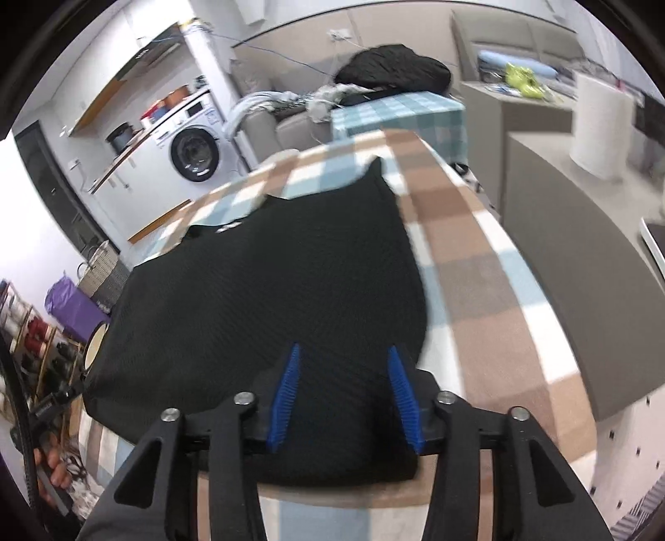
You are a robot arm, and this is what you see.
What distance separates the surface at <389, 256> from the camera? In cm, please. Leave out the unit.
24.2
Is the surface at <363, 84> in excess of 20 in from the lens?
Yes.
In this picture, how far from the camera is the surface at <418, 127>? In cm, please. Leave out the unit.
93.6
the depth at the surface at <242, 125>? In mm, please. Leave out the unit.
1463
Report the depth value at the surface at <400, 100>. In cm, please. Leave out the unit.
114.7
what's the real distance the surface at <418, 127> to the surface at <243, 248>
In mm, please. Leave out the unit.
1002
